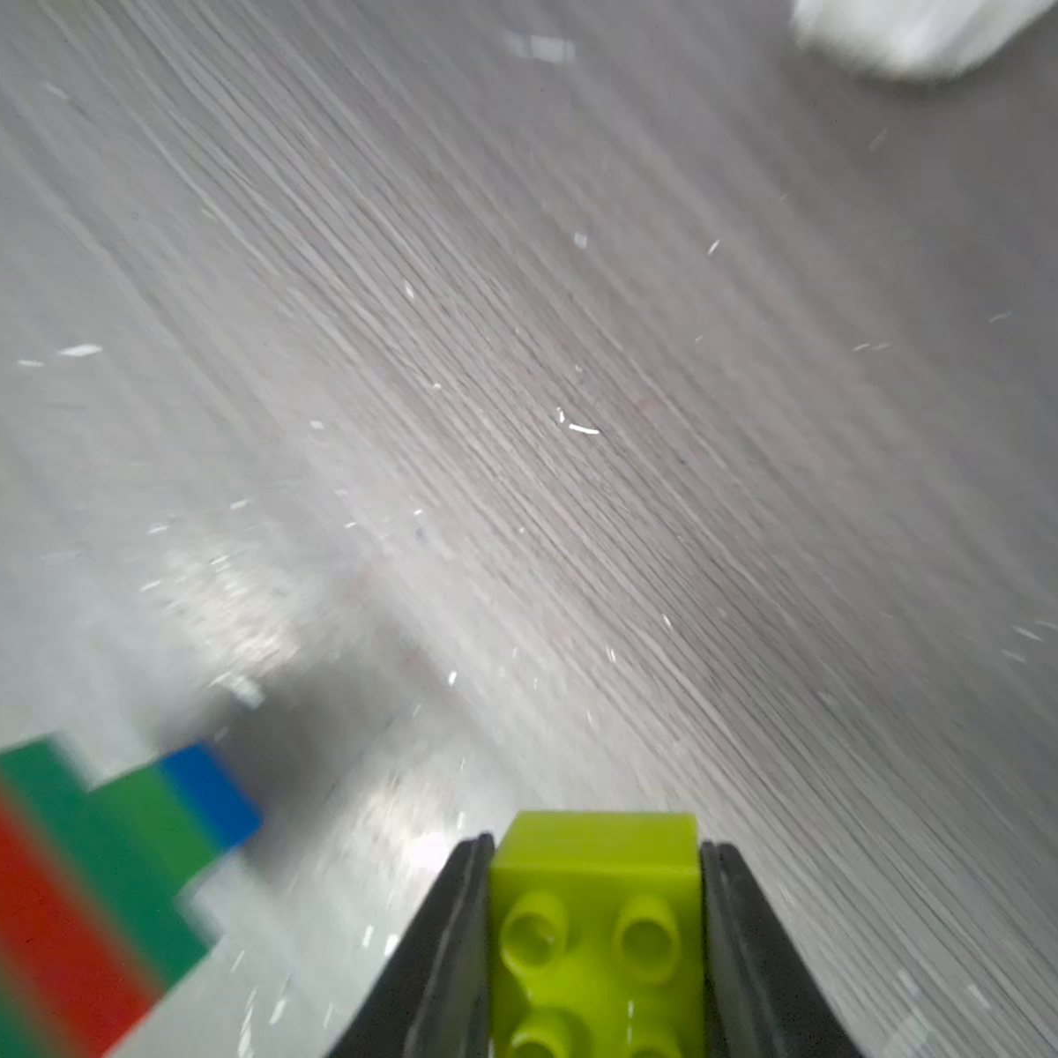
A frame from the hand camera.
What length does the green brick @ (101, 857) have? Answer in a sentence.
=> Lengthwise, the green brick @ (101, 857) comes in at around 61 mm.
Compute the norm of the vector from the lime-green lego brick @ (595, 927) to the green brick @ (101, 857). Answer in a sentence.
=> The direct distance between the lime-green lego brick @ (595, 927) and the green brick @ (101, 857) works out to 126 mm.
